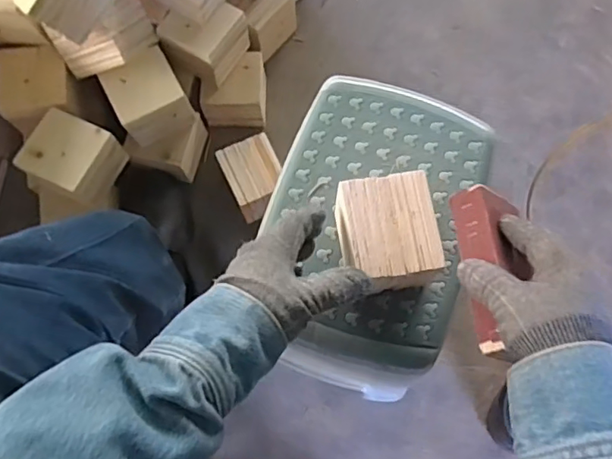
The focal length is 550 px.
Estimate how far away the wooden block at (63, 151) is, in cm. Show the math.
Edge pixels: (29, 135), (113, 186)
Real size ≈ 13.9 cm
Size in the image = √((113 - 29)² + (186 - 135)²) = 98 px
Distance from the camera = focal length × real size / size in the image = 550 × 13.9 / 98 = 78.0 cm
